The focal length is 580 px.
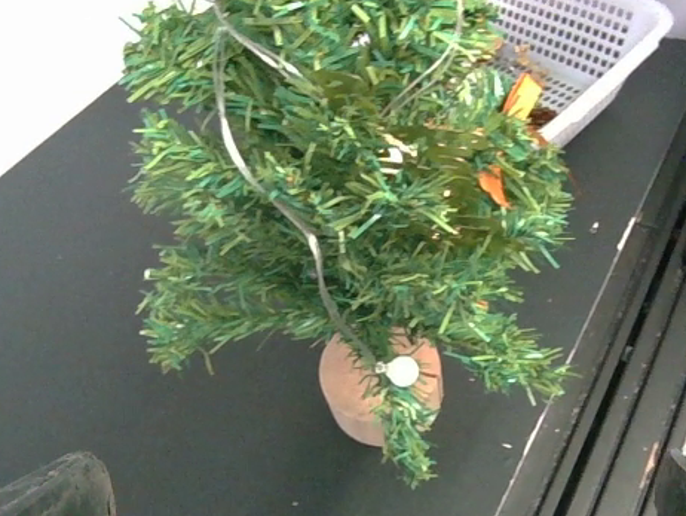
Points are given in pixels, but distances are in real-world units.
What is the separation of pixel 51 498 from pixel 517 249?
0.740 ft

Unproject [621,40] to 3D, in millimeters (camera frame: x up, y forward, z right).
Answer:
(237, 625, 304)

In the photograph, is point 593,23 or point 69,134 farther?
point 69,134

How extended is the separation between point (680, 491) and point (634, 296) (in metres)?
0.473

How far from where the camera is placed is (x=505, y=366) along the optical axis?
0.847 ft

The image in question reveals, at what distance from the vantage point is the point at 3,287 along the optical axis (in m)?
0.635

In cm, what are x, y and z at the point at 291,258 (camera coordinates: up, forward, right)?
(0.0, 30.6, -2.6)

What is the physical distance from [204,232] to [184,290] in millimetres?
54

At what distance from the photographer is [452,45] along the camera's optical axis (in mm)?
215

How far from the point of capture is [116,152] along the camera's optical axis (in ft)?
2.439

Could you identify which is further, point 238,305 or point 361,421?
point 361,421

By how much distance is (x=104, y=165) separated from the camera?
731 millimetres

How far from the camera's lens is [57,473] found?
0.083 metres

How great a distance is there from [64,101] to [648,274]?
0.741m

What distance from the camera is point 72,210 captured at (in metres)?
0.691

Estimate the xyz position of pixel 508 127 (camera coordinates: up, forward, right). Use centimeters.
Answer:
(5.3, 23.7, 6.8)

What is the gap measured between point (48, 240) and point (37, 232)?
0.020m

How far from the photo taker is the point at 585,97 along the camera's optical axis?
519mm

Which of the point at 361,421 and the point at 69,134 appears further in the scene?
the point at 69,134

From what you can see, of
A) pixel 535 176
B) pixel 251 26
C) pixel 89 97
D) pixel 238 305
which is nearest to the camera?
pixel 251 26

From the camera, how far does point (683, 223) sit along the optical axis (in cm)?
54.3

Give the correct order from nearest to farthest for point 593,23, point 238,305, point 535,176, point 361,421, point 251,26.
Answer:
point 251,26 < point 535,176 < point 238,305 < point 361,421 < point 593,23

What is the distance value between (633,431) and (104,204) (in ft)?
1.941
